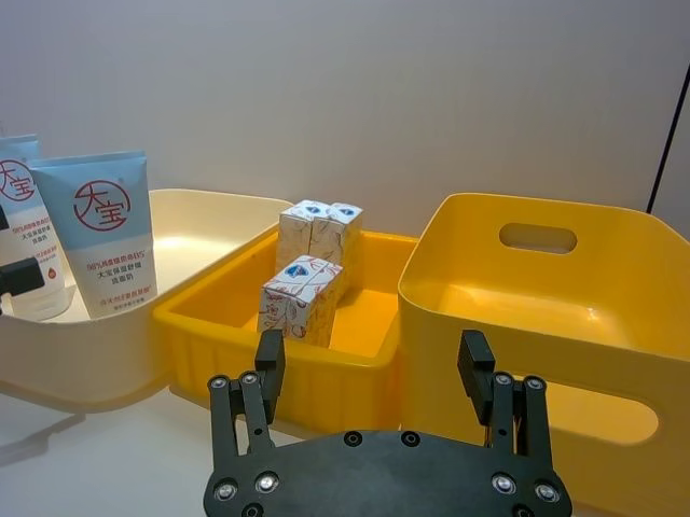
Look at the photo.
[request] Say the depth of the spot at (665, 237).
(1) 212 millimeters
(2) 377 millimeters
[reply] 2
[request] Estimate the distance from the camera to the spot at (247, 18).
(1) 353 millimeters
(2) 503 millimeters
(3) 716 millimeters
[reply] 2
[request] how far away is the spot at (426, 429) from the spot at (665, 237)
(1) 493 millimeters
(2) 293 millimeters
[reply] 2
[request] Report the point-to-point distance between the spot at (485, 212) and the spot at (367, 262).
(1) 145 millimeters
(2) 243 millimeters
[reply] 1
[request] Does the spot at (426, 429) lie farther from the camera than the spot at (367, 262)?
(1) Yes
(2) No
[reply] 2
[request] Which is at less depth: the spot at (581, 59) or the spot at (485, 212)?
(1) the spot at (581, 59)
(2) the spot at (485, 212)
[reply] 1
